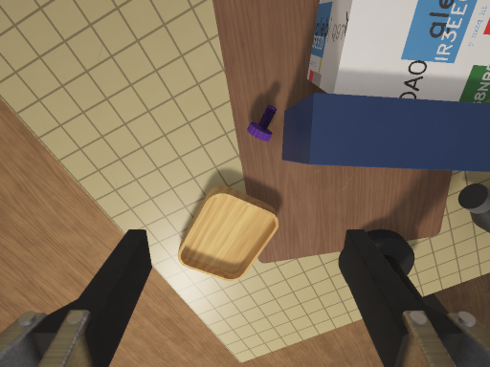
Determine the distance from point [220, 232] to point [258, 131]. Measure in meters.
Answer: 0.137
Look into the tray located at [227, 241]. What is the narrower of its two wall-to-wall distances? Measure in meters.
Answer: 0.080
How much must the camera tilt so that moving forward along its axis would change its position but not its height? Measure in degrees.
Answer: 62
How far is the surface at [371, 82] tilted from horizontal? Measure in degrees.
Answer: 0
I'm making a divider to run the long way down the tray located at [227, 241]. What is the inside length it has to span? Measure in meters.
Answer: 0.105
